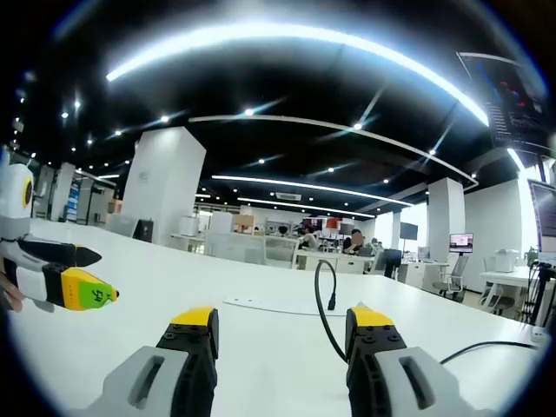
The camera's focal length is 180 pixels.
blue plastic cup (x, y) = Blue plastic cup not found.
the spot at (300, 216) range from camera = 18 feet.
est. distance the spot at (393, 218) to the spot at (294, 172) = 13 feet.
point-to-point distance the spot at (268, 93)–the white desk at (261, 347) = 10 feet.
